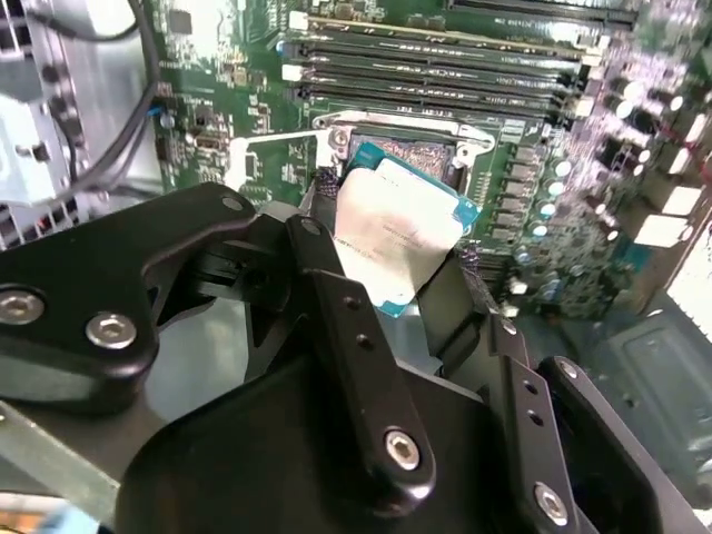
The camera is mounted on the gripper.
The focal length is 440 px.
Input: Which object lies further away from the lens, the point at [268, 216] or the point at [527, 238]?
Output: point at [527, 238]
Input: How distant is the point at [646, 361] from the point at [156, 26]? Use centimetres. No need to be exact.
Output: 32
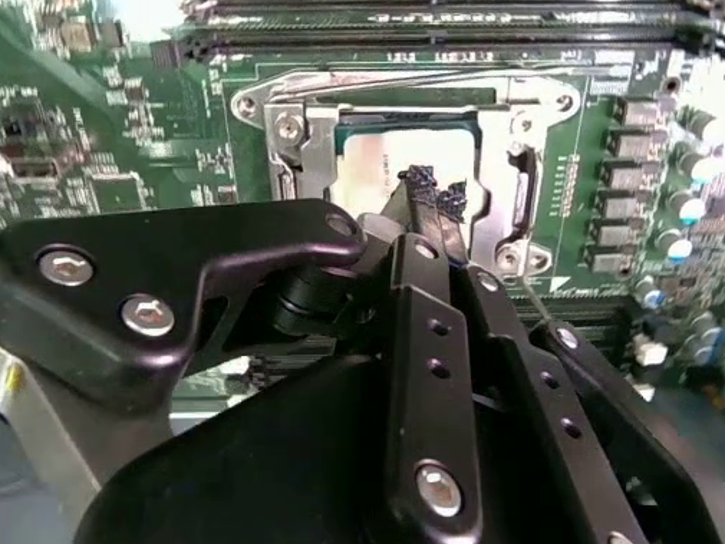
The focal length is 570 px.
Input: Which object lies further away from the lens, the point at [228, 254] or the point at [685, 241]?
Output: point at [685, 241]
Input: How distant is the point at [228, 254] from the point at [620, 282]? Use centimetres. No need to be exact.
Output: 16
